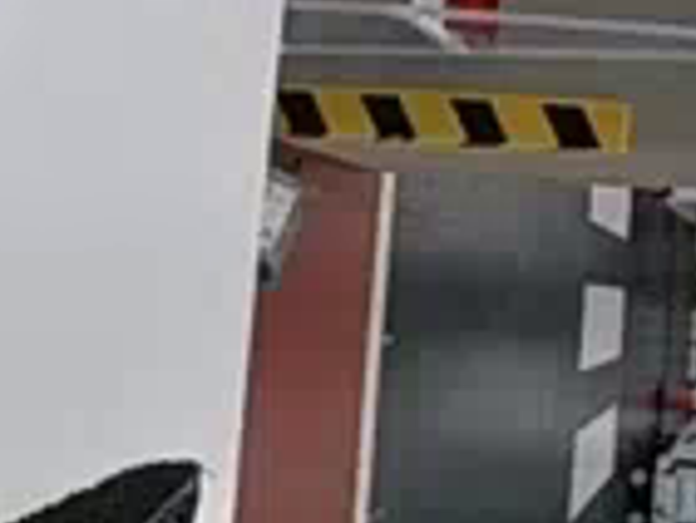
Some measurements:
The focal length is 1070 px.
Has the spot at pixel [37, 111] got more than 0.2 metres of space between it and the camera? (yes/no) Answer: Yes.
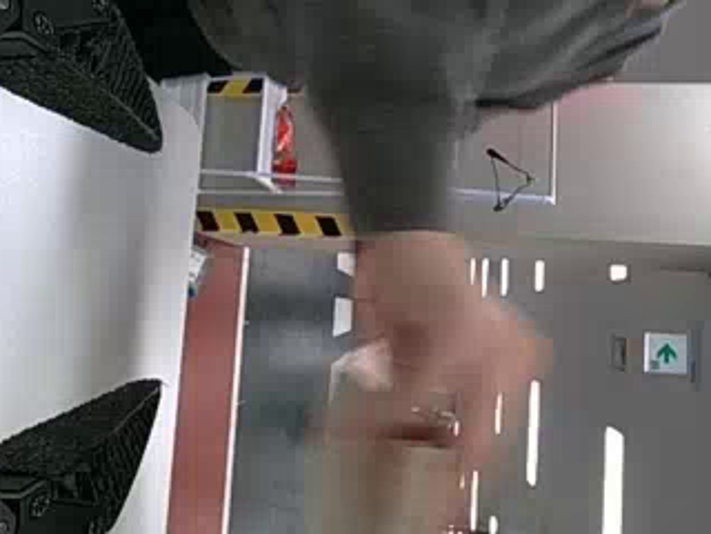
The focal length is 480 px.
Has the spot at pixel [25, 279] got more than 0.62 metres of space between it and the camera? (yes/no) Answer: No.
